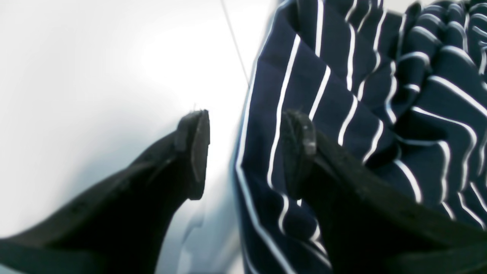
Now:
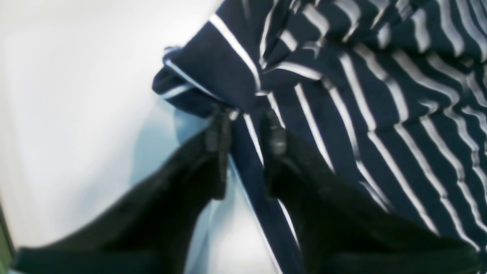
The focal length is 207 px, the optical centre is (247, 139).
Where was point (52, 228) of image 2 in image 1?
out of view
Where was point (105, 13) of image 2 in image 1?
out of view
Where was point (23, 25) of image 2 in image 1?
out of view
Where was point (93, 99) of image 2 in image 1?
out of view
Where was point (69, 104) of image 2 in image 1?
out of view
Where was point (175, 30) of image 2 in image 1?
out of view
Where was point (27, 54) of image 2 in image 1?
out of view
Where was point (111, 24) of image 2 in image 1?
out of view
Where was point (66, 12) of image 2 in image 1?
out of view
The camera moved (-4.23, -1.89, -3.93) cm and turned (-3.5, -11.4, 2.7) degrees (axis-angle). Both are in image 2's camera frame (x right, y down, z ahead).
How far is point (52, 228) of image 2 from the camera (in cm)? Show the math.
Same point in image 1: out of view, so can't triangulate
Estimated depth ≈ 16.2 cm
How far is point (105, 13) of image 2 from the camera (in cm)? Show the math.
Same point in image 1: out of view, so can't triangulate
Estimated depth ≈ 17.4 cm
